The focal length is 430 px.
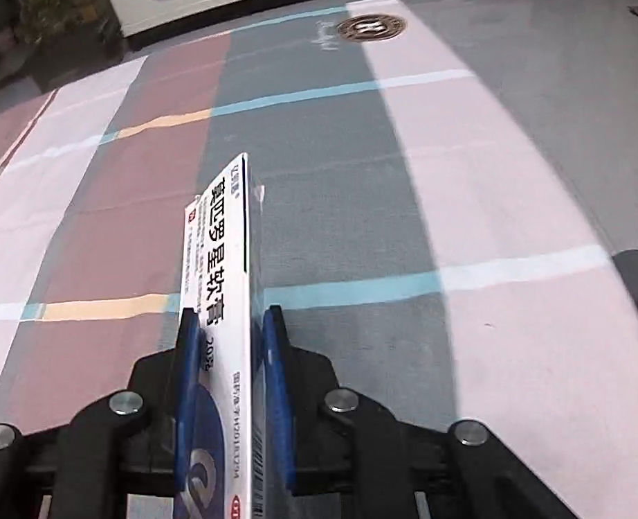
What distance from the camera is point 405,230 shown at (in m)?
0.25

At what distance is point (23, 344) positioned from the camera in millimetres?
234

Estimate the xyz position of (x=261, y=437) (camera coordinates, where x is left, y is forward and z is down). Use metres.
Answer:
(0.013, 0.100, 0.045)

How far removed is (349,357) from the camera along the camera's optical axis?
0.683 ft

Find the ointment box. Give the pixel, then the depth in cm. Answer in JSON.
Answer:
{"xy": [221, 339], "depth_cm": 11.7}

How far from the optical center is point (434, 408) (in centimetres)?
18.5

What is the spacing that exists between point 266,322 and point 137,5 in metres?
1.93

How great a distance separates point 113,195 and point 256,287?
247 mm

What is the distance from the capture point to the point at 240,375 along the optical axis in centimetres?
10.6

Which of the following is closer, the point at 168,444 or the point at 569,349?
the point at 168,444

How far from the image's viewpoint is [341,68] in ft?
1.26

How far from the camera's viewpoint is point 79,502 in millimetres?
49

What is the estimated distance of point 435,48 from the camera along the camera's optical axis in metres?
0.39

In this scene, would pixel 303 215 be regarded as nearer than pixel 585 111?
Yes

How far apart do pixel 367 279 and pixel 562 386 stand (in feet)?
0.40

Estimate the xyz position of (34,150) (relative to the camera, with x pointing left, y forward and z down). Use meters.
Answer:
(0.326, 0.403, -0.123)

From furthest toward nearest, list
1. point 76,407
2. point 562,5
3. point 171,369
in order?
point 562,5 → point 76,407 → point 171,369

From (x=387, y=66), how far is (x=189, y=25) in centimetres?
164.8
